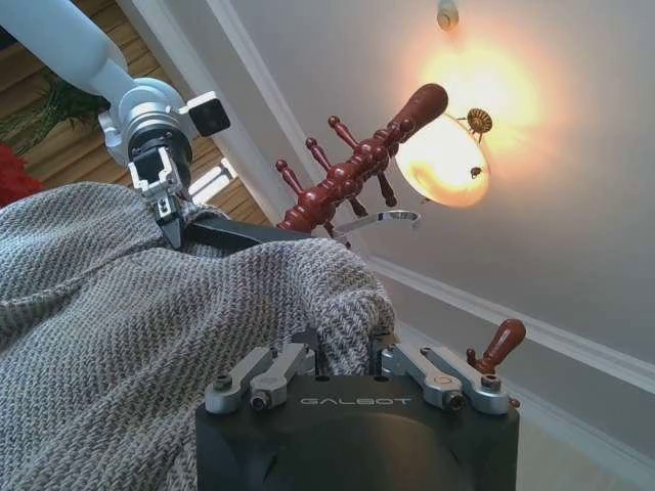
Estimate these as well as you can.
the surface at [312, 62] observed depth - 286.5 cm
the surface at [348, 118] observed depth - 298.0 cm
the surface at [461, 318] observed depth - 355.5 cm
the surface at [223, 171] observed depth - 513.2 cm
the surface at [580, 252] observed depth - 218.5 cm
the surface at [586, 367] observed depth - 263.5 cm
